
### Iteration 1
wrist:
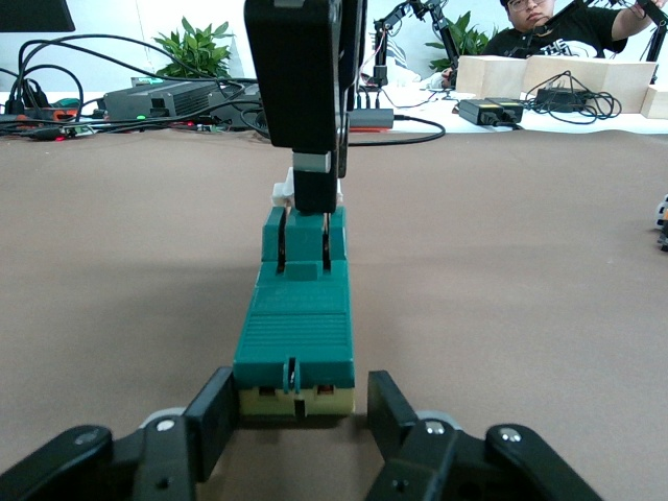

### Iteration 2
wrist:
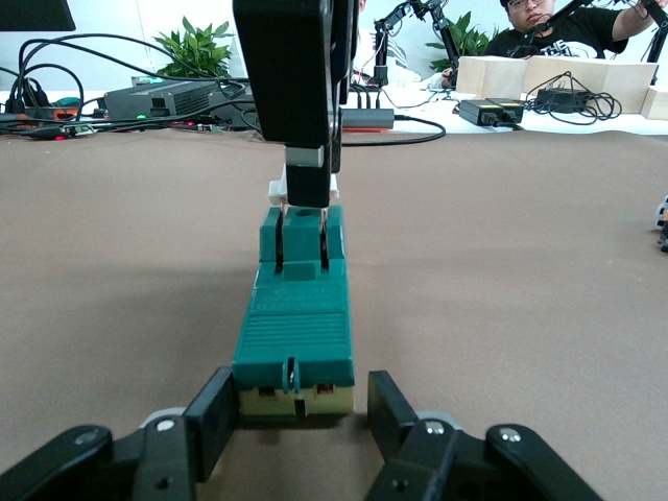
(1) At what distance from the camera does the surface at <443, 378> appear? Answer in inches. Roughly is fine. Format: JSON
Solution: {"answer_in": 7}
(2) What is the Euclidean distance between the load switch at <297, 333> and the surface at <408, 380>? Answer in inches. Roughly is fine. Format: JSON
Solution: {"answer_in": 2}
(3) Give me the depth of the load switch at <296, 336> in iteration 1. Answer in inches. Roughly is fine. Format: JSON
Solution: {"answer_in": 6}
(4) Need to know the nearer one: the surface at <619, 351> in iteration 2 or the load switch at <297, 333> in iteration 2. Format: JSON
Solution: {"answer": "load switch at <297, 333> in iteration 2"}
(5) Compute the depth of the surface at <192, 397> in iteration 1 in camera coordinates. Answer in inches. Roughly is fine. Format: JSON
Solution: {"answer_in": 6}
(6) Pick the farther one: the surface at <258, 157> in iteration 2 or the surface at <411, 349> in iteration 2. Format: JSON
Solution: {"answer": "surface at <258, 157> in iteration 2"}
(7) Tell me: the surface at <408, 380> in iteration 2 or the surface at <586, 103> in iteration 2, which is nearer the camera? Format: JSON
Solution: {"answer": "surface at <408, 380> in iteration 2"}
